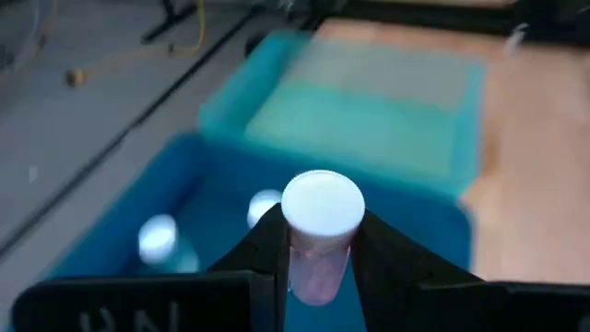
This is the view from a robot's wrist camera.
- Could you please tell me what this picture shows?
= A black gripper is holding a small pinkish, translucent container with a white top above a blue bin, with a teal bin behind it.
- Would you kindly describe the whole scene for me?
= In the foreground, a black two-fingered gripper holds a small white-topped container over a blue bin that has more white-topped items in it. A teal bin sits behind the blue one, with a light wooden-looking surface to the right. On the left is a grey floor or surface with a dark line and a yellowish cable, and much of the background is blurry.
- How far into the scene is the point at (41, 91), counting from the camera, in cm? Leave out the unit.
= 214.0
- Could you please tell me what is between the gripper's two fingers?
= A small pinkish container with a white top is between the gripper's fingers.
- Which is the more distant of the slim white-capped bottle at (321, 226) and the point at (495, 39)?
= point at (495, 39)
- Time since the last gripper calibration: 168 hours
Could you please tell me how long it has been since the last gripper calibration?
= It has been 168 hours since the last gripper calibration.
